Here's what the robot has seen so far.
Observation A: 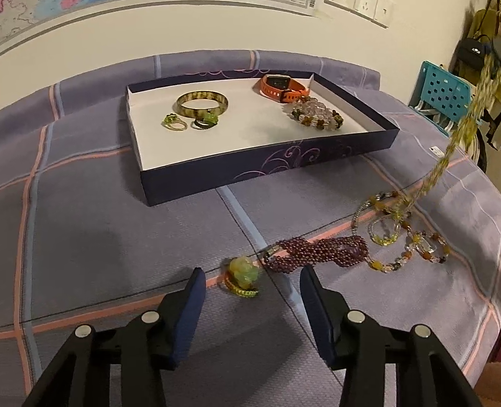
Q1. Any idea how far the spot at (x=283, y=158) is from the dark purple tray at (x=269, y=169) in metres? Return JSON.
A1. {"value_m": 0.014}

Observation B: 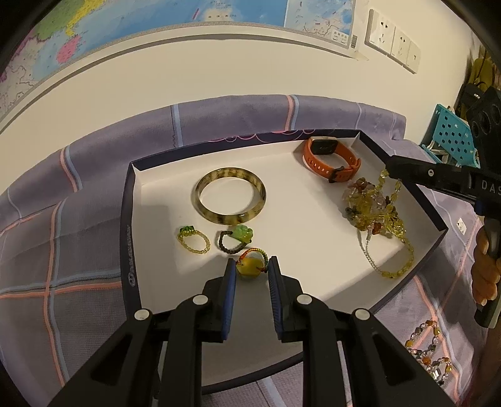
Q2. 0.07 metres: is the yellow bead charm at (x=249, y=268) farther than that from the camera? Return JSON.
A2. {"value": true}

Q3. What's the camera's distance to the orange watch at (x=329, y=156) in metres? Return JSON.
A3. {"value_m": 0.221}

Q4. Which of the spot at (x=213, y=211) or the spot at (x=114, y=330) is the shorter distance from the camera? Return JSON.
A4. {"value": "spot at (x=114, y=330)"}

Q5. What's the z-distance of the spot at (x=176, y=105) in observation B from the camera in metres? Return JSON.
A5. {"value_m": 0.204}

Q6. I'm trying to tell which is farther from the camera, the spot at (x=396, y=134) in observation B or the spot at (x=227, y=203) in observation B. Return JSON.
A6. {"value": "spot at (x=396, y=134) in observation B"}

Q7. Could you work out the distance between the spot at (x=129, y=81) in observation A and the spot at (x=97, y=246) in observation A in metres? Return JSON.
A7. {"value_m": 0.279}

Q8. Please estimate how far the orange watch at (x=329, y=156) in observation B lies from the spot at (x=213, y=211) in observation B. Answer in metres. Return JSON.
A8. {"value_m": 0.162}

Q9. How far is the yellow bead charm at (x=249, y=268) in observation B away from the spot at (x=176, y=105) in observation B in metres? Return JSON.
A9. {"value_m": 0.217}

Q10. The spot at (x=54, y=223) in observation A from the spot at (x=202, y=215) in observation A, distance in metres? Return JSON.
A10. {"value_m": 0.118}

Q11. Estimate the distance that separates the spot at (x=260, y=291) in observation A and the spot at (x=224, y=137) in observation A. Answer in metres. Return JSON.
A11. {"value_m": 0.153}

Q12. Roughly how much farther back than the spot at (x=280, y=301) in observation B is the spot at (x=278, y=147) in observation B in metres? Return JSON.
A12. {"value_m": 0.125}

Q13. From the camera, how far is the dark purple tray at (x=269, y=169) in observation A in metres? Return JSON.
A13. {"value_m": 0.191}

